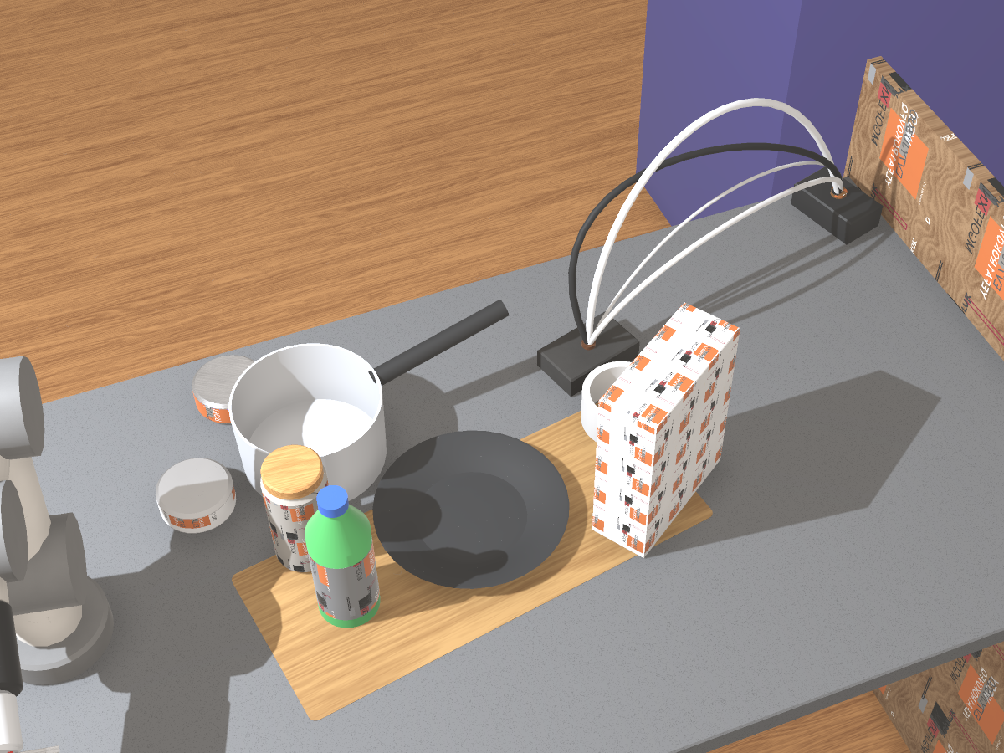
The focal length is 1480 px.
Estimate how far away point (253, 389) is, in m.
1.688
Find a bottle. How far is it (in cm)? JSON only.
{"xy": [342, 560], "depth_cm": 145.5}
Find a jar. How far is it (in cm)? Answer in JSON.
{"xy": [291, 500], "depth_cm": 149.8}
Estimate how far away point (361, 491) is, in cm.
166.2
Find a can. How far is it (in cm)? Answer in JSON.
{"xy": [196, 495], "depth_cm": 162.2}
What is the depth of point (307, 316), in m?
3.014
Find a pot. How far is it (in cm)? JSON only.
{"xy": [330, 403], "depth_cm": 174.9}
